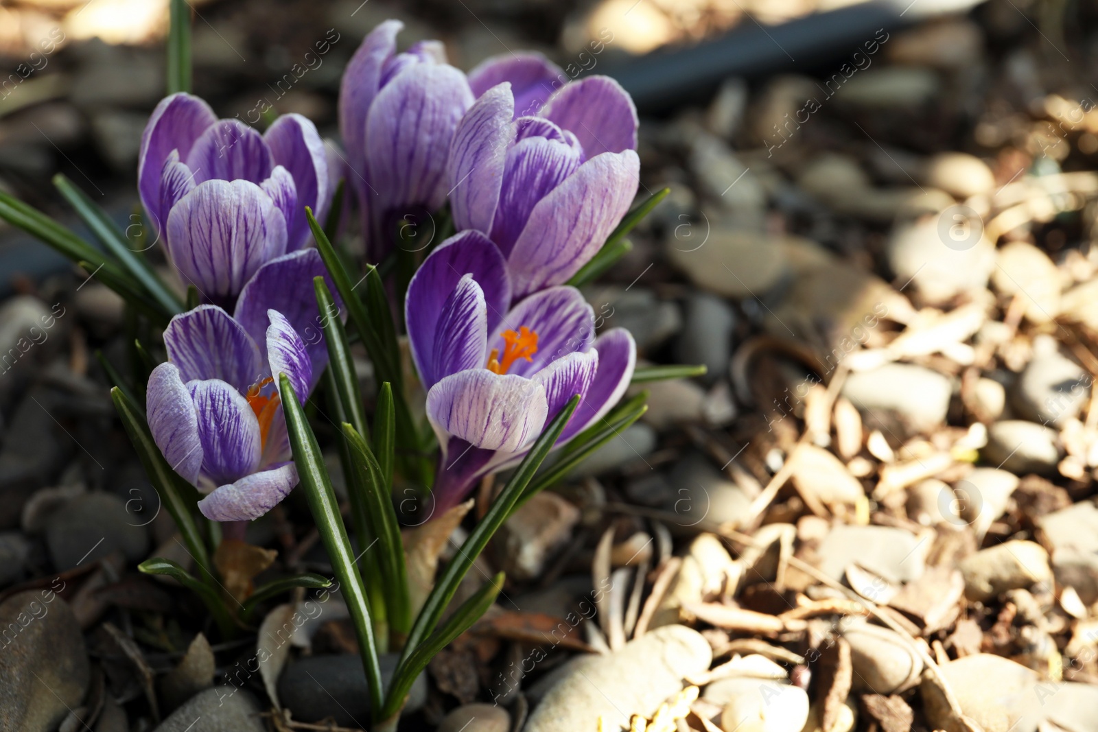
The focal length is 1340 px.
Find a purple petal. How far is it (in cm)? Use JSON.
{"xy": [412, 143], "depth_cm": 28.2}
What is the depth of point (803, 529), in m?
0.335
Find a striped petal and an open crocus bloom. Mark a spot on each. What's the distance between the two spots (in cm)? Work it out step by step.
Striped petal: pixel (173, 422), depth ~ 24.4 cm
Open crocus bloom: pixel (502, 361), depth ~ 26.8 cm
Offset across the image ~ 6.0 cm
Depth offset = 26.8 - 24.4 = 2.4 cm
Straight-line distance = sqrt(offset across the image**2 + depth offset**2) = sqrt(6.0**2 + 2.4**2) = 6.5 cm
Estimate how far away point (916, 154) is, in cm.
48.6
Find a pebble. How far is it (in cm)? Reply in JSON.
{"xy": [902, 394], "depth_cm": 37.2}
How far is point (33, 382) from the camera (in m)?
0.357
